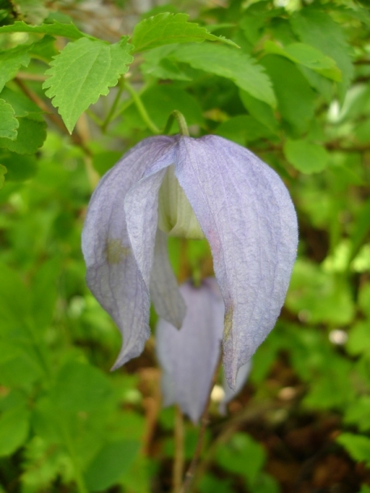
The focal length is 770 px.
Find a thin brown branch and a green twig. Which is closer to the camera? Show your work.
Thin brown branch: pixel (199, 440), depth ~ 16.5 cm
Green twig: pixel (178, 451), depth ~ 23.1 cm
Compare the depths: 16.5 < 23.1
Answer: thin brown branch
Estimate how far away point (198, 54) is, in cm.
14.3
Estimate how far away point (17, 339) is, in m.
0.171
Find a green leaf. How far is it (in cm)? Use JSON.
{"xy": [170, 32], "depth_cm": 12.7}
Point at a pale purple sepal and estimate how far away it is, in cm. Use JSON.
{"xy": [241, 238], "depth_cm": 12.3}
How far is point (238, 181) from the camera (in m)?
0.126
